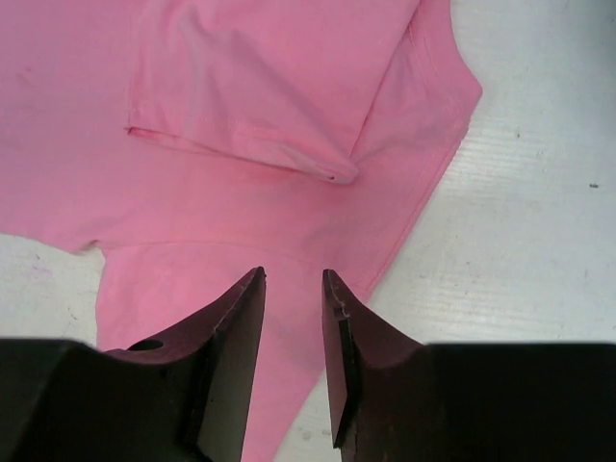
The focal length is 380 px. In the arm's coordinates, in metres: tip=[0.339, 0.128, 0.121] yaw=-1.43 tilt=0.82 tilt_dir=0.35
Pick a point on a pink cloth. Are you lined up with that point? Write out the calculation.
Pink cloth: at (339, 91)
Where the gripper would land if it went straight down: (333, 248)
Offset right in the picture ≈ 0.004 m
Offset up in the picture ≈ 0.099 m
Picture right, in the arm's axes = (cos(yaw), sin(yaw)) = (cos(-1.43), sin(-1.43)) = (0.140, -0.990)
Picture up, in the arm's axes = (-sin(yaw), cos(yaw)) = (0.990, 0.140)
Move = offset right * picture right + offset up * picture up = 0.004 * (0.140, -0.990) + 0.099 * (0.990, 0.140) = (0.099, 0.010) m
New position = tip + move = (0.339, 0.128) + (0.099, 0.010) = (0.438, 0.138) m
Distance to move = sqrt(0.099^2 + 0.010^2) = 0.100 m
Lined up (within 0.02 m)? 0.100 >= 0.02, so no
